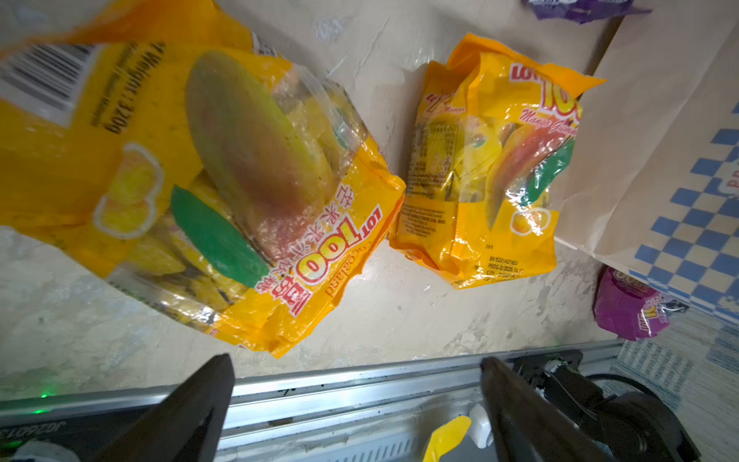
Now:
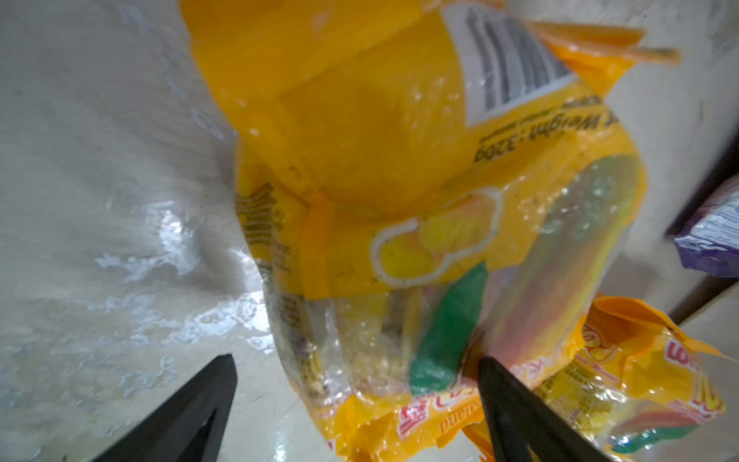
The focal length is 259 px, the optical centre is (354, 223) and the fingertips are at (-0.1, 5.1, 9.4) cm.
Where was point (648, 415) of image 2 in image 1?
[521, 146]
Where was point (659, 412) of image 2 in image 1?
[529, 137]
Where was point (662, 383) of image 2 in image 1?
[506, 97]
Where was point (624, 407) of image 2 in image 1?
[484, 135]
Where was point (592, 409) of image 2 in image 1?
[455, 147]
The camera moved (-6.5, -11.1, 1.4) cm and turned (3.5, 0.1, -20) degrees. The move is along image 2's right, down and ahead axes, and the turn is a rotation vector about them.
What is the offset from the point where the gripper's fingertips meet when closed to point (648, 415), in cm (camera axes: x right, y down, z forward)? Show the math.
In image 1: (521, 146)
Lens distortion: small, but non-square pixels can throw off triangulation
Depth: about 16.6 cm
Right of the camera: about 18.8 cm
Down from the camera: about 11.5 cm
From the fingertips = (right, down, depth) - fingertips = (18.8, 11.5, 16.6) - (-0.1, 5.1, 9.4) = (18.9, 6.4, 7.2) cm
Is that point where the fingertips would close? no
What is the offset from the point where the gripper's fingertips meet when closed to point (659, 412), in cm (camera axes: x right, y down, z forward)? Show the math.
In image 1: (529, 137)
Lens distortion: small, but non-square pixels can throw off triangulation
Depth: about 16.4 cm
Right of the camera: about 19.3 cm
Down from the camera: about 11.1 cm
From the fingertips = (right, down, depth) - fingertips = (19.3, 11.1, 16.4) - (-0.1, 5.1, 9.4) = (19.4, 6.0, 7.0) cm
Is that point where the fingertips would close? no
